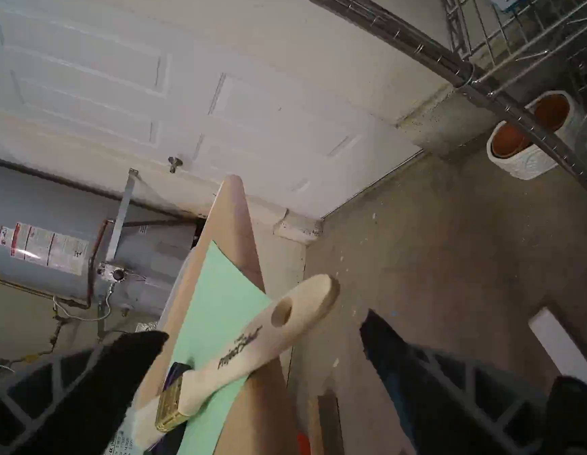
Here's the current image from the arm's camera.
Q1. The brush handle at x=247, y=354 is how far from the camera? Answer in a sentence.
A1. Relative to the camera, the brush handle at x=247, y=354 sits at a depth of 12.4 centimetres.

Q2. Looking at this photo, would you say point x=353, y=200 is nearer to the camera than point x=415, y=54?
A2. no

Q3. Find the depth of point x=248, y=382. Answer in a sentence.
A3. From where the picture was taken, point x=248, y=382 is about 13.1 centimetres away.

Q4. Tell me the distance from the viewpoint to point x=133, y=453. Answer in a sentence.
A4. The distance from the camera to point x=133, y=453 is 26.1 centimetres.

